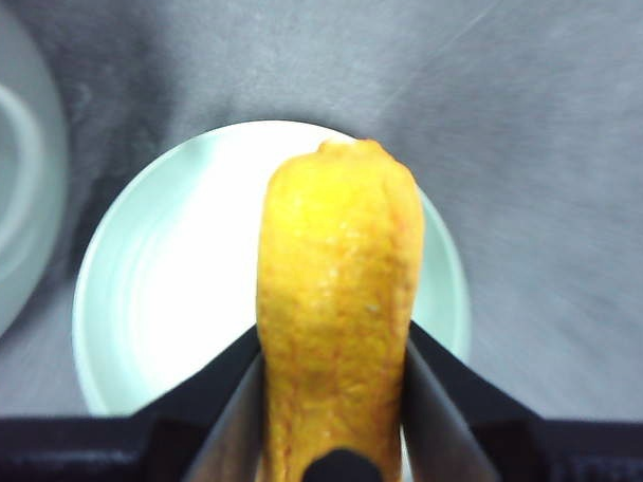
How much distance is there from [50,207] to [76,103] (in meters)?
0.087

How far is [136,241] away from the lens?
0.261 metres

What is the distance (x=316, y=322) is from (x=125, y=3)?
27.4cm

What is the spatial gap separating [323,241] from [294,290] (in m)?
0.011

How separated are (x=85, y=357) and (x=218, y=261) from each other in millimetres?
80

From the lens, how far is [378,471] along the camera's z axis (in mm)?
79

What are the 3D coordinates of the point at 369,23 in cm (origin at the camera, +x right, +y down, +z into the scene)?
(3.0, -13.6, 29.7)

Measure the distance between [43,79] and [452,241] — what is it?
23.4 centimetres

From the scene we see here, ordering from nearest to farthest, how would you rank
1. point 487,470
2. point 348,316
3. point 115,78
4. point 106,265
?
point 487,470, point 348,316, point 106,265, point 115,78

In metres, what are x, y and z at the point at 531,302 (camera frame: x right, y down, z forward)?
(0.127, 0.038, 0.287)

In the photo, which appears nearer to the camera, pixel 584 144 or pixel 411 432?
pixel 411 432

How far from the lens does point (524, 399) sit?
0.281 m

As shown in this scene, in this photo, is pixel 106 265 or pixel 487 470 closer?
pixel 487 470

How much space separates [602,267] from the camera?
293mm

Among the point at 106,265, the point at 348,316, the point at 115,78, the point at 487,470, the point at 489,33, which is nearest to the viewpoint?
the point at 487,470

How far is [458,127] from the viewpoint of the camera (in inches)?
11.57

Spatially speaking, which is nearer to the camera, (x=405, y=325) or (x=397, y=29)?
(x=405, y=325)

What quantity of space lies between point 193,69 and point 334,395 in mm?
243

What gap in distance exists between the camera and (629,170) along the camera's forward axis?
30.0cm

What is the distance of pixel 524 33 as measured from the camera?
0.998ft

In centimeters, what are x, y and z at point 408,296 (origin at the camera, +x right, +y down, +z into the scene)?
(1.9, 1.2, 10.2)

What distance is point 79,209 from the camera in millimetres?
273

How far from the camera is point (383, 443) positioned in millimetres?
101
